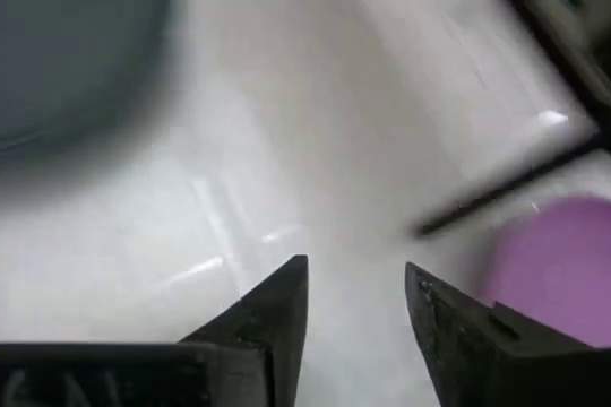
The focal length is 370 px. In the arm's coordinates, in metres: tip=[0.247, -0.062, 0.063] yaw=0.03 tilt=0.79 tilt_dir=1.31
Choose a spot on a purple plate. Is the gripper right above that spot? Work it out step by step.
Purple plate: at (569, 270)
Going straight down, the gripper lands at: (293, 300)
Offset right in the picture: about 0.187 m
Offset up in the picture: about 0.026 m
Picture right, in the arm's axes = (cos(yaw), sin(yaw)) = (cos(0.03), sin(0.03)) = (1.000, 0.030)
Picture up, in the arm's axes = (-sin(yaw), cos(yaw)) = (-0.030, 1.000)
Move = offset right * picture right + offset up * picture up = 0.187 * (1.000, 0.030) + 0.026 * (-0.030, 1.000) = (0.186, 0.032) m
New position = tip + move = (0.247, -0.062) + (0.186, 0.032) = (0.433, -0.030) m
Distance to move = sqrt(0.186^2 + 0.032^2) = 0.189 m
Lined up (within 0.02 m)? 0.189 >= 0.02, so no
